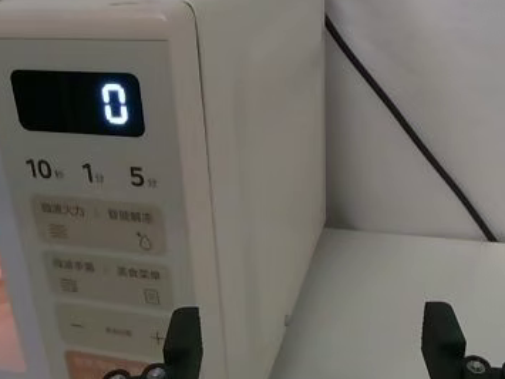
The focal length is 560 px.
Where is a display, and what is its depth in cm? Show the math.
Location: (81, 103)
Edges: (77, 133), (79, 71)
Apparent size = √((79 - 77)² + (133 - 71)²) = 62 px
Real size ≈ 2.3 cm
Distance = focal length × real size / apparent size = 560 × 2.3 / 62 = 20.8 cm
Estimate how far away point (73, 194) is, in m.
0.220
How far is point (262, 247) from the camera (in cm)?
31.5
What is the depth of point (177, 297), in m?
0.226
